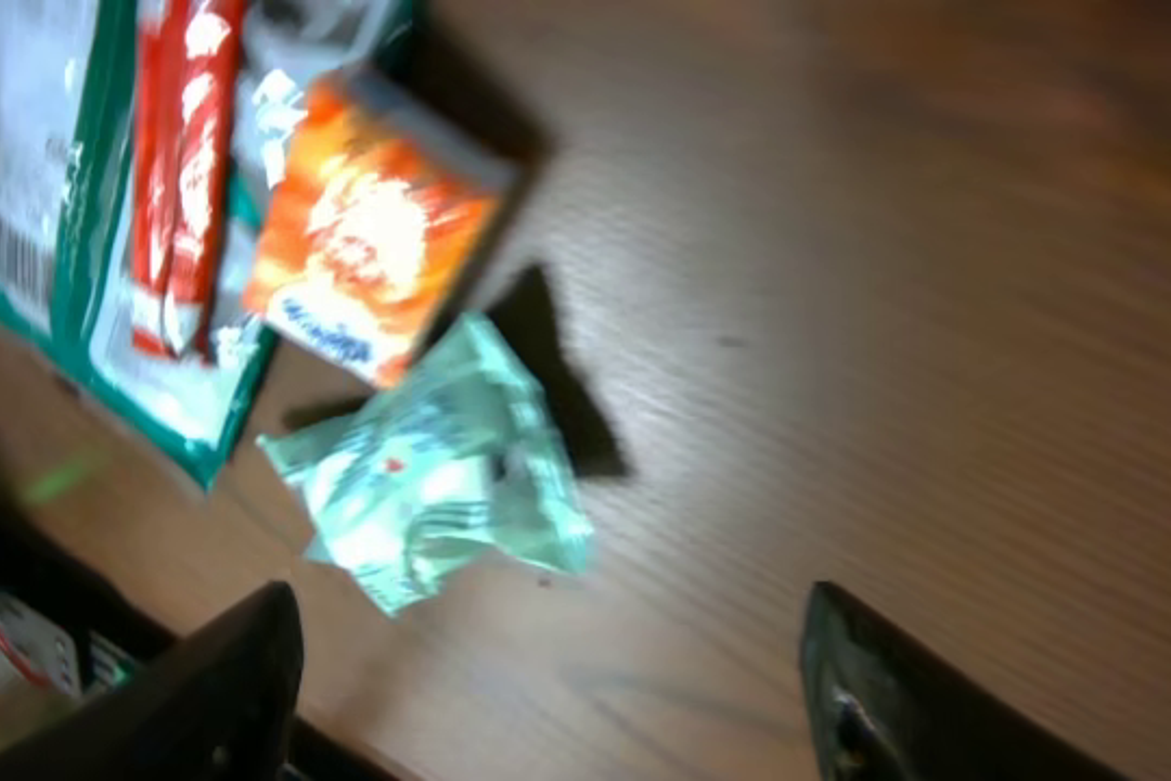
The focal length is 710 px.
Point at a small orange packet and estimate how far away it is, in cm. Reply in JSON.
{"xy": [389, 194], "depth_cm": 17.1}
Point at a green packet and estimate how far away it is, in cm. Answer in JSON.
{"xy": [432, 480], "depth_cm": 21.0}
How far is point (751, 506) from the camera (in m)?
0.21
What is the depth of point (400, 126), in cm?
16.9
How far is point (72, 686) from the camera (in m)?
0.41
